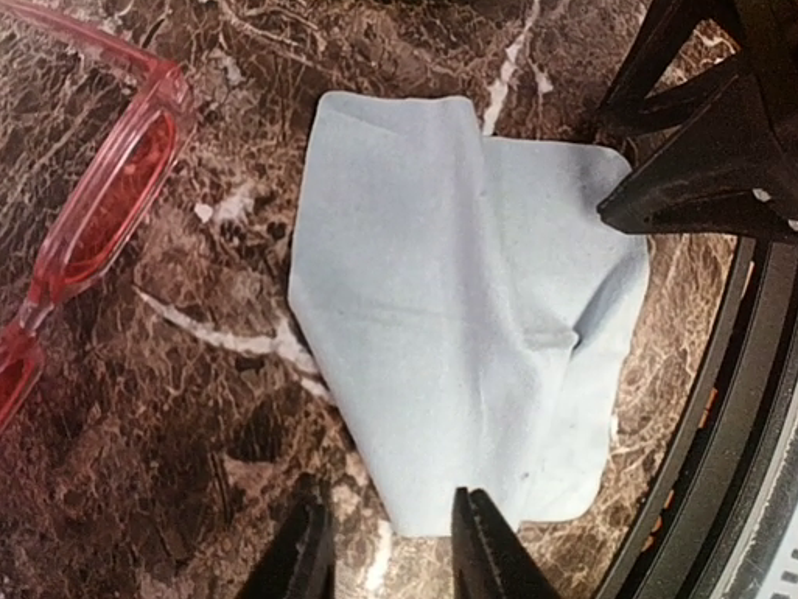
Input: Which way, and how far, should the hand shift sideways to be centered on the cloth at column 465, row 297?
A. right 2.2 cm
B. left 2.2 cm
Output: A. right 2.2 cm
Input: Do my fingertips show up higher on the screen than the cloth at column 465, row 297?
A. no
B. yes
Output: A. no
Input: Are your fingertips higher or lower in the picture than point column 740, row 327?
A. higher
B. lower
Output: B. lower
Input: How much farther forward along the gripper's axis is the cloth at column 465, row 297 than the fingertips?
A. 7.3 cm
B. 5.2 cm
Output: A. 7.3 cm
